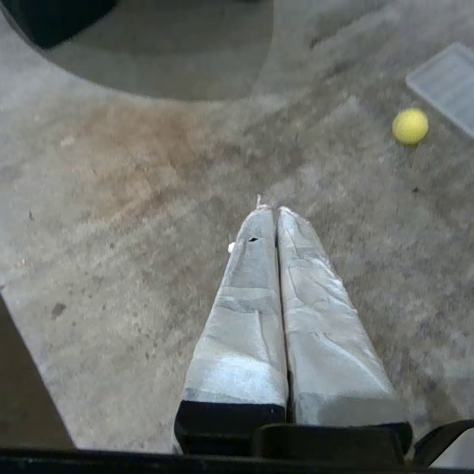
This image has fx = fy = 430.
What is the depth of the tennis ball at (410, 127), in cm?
81.2
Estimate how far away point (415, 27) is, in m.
0.98
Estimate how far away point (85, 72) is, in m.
0.91
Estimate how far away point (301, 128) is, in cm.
85.6
